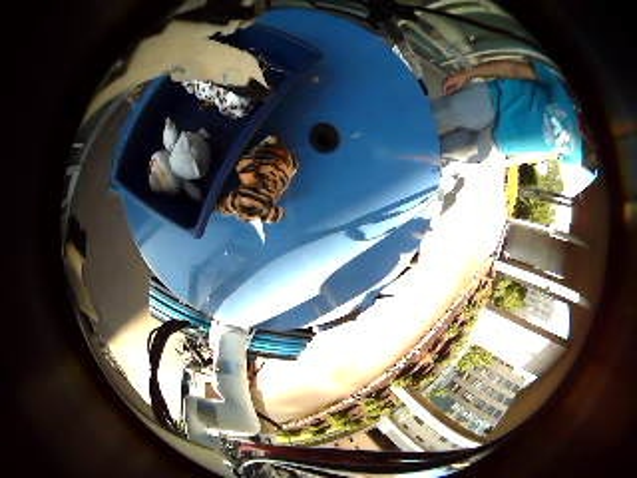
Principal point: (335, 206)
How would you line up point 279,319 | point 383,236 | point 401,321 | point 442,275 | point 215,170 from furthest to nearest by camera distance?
point 442,275
point 401,321
point 383,236
point 279,319
point 215,170

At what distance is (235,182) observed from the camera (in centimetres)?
24.7

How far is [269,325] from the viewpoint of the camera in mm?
353

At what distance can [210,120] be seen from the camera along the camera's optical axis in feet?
0.672

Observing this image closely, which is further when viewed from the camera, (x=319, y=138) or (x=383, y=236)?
(x=383, y=236)

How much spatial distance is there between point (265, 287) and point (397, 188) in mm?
463

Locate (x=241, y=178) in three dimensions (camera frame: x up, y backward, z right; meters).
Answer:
(0.063, -0.195, -0.133)

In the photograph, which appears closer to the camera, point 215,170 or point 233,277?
point 215,170

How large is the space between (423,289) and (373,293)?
2.314m

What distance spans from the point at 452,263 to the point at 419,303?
1.218m

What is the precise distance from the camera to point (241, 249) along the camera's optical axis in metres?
0.291

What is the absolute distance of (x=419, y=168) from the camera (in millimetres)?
472

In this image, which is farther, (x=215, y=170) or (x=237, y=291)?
(x=237, y=291)

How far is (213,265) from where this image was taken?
10.60 inches

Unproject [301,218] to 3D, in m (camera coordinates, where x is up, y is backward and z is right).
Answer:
(0.007, -0.335, -0.070)

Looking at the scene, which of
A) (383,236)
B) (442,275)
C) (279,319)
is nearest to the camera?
(279,319)

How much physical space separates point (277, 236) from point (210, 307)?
10.59 inches

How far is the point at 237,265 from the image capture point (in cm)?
29.3

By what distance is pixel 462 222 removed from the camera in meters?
2.472

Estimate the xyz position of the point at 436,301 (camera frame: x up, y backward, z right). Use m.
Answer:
(-1.744, -2.590, 2.275)

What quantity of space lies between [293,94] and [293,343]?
75.6 centimetres

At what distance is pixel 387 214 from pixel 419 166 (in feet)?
0.742

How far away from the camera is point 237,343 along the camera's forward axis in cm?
30.2
